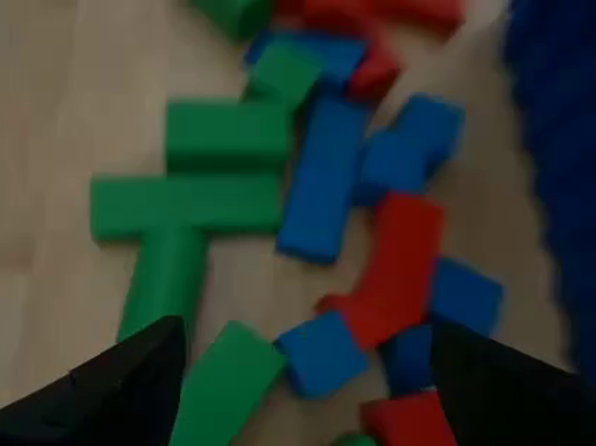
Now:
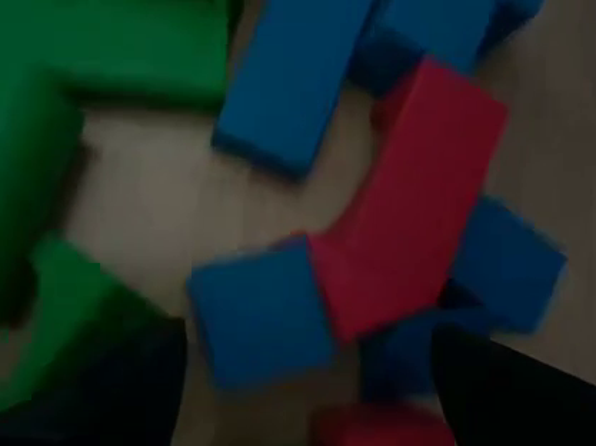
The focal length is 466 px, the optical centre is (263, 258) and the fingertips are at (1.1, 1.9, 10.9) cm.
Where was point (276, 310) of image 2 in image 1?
[330, 341]
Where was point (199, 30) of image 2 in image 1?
[261, 190]
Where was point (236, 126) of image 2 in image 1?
[290, 239]
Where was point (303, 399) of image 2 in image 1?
[355, 399]
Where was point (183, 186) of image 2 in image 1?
[263, 277]
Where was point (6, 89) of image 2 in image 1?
[175, 238]
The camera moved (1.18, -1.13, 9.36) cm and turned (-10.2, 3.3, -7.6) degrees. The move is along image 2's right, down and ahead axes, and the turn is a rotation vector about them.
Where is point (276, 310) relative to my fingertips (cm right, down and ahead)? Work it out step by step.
Match in image 1: (330, 341)
Lens distortion: small
Corrected for the turn = (330, 341) rotated by (10.2, -3.3, 7.6) degrees = (296, 263)
Shift in y = 263 - 310 = -47 px
Pixels from centre = 263 - 258 = 5 px
Depth = (focal length * move down - pixels from centre * move ahead) / shift = (466 * (-1.13) - 5 * 9.36) / (-47) = (-526.58 - 46.8) / (-47) = -573.38 / (-47) = 12.2 cm
Right of the camera = (x - centre x) * depth / focal length = (276 - 263) * 12.2 / 466 = 0.3 cm
Down from the camera = (y - centre y) * depth / focal length = (310 - 258) * 12.2 / 466 = 1.4 cm
From the fingertips = (right, down, depth) - fingertips = (0.3, 1.4, 12.2) - (1.1, 1.9, 10.9) = (-0.8, -0.5, 1.3) cm
Would closing now pinch that exact spot? maybe
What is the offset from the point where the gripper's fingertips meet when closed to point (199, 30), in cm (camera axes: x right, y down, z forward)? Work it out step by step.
Match in image 1: (261, 190)
Lens distortion: small
Corrected for the turn = (261, 190) rotated by (10.2, -3.3, 7.6) degrees = (249, 101)
Shift in y = 101 - 30 = 71 px
Pixels from centre = 101 - 258 = -157 px
Depth = (focal length * move down - pixels from centre * move ahead) / shift = (466 * (-1.13) - (-157) * 9.36) / 71 = (-526.58 - (-1469.52)) / 71 = 942.94 / 71 = 13.3 cm
Right of the camera = (x - centre x) * depth / focal length = (199 - 263) * 13.3 / 466 = -1.8 cm
Down from the camera = (y - centre y) * depth / focal length = (30 - 258) * 13.3 / 466 = -6.5 cm
From the fingertips = (right, down, depth) - fingertips = (-1.8, -6.5, 13.3) - (1.1, 1.9, 10.9) = (-2.9, -8.4, 2.4) cm
Would closing now pinch that exact spot? no
